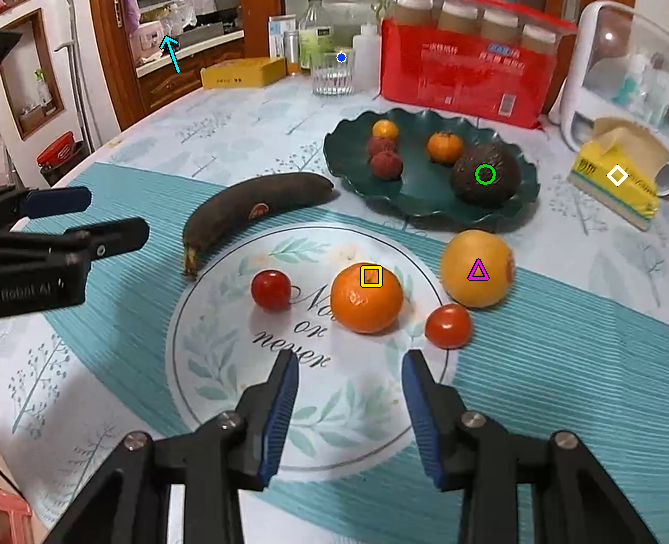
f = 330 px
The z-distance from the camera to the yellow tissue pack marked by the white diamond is 27.2cm.
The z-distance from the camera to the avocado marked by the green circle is 25.5cm.
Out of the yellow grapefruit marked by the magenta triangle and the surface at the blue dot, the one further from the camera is the surface at the blue dot.
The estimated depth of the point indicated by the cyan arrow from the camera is 110.7cm.
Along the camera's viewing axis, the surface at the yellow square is 19.5cm out.
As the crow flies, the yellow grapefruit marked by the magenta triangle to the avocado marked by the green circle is 11.6cm.
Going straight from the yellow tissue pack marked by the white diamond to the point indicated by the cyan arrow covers 177.7cm.
